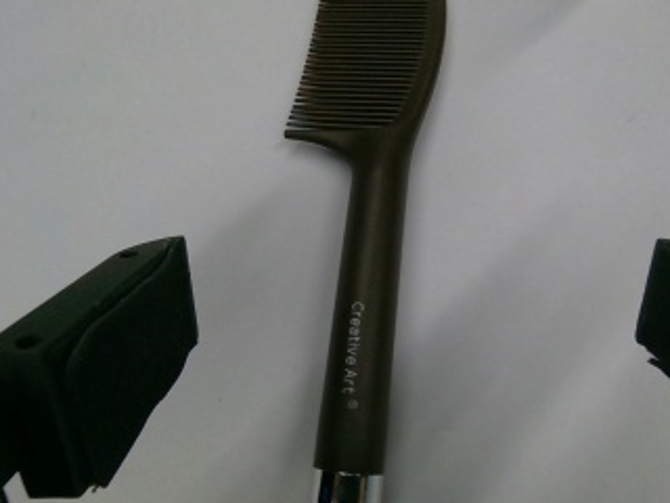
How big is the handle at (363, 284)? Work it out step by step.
Actual size ≈ 9.2 cm
Opposite edges: (348, 472), (374, 157)
Size in pixels = √((374 - 348)² + (472 - 157)²) = 316 px
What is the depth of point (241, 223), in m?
0.15
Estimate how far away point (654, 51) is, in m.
0.18
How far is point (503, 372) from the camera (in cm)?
14.1
